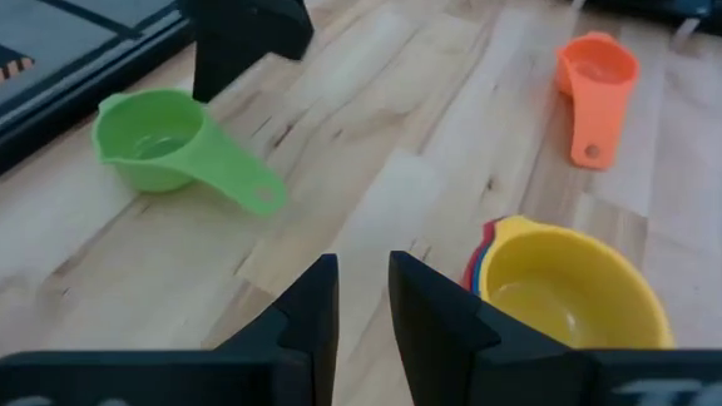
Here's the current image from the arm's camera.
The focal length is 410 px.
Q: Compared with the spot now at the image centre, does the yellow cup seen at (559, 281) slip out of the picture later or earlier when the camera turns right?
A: later
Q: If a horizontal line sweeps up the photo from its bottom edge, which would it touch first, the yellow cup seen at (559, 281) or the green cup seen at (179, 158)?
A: the yellow cup
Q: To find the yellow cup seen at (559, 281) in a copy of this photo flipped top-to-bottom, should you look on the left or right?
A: right
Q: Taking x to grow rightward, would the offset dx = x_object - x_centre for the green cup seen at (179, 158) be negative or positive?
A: negative
